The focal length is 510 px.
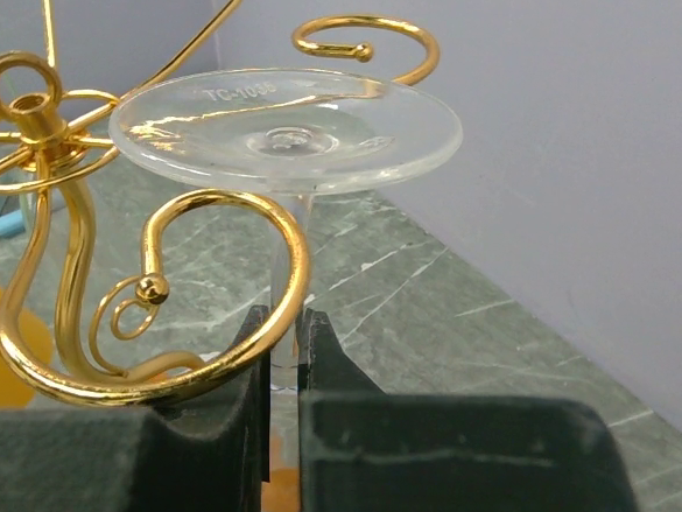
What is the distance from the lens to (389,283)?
21.10 inches

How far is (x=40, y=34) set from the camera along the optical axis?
682mm

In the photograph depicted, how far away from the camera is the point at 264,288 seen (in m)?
0.529

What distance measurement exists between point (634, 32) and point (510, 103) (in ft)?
0.371

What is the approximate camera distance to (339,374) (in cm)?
9.2

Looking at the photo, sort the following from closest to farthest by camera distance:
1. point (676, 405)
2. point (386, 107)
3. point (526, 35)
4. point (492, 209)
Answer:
point (386, 107), point (526, 35), point (676, 405), point (492, 209)

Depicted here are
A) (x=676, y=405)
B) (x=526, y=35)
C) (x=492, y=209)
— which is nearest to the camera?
(x=526, y=35)

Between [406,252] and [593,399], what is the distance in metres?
0.229

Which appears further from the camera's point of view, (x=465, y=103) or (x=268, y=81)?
(x=465, y=103)

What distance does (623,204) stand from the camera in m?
0.389

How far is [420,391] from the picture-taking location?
451 millimetres

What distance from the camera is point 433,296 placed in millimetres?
525

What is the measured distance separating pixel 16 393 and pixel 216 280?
0.970 ft

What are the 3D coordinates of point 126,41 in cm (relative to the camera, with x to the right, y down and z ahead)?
(-33.1, -33.1, 76.2)

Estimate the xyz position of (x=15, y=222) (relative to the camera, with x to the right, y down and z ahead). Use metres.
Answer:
(-0.385, -0.040, 0.576)

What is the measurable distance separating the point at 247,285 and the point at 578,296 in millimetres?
320

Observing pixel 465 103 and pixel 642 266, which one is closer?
pixel 642 266

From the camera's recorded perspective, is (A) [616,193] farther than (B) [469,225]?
No

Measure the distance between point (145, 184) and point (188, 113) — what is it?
580 mm

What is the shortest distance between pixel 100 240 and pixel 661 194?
1.794ft

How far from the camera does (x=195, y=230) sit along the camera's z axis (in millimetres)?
588

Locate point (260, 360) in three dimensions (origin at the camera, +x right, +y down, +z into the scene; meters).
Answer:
(-0.016, 0.021, 0.099)

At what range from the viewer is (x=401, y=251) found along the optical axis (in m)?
0.569
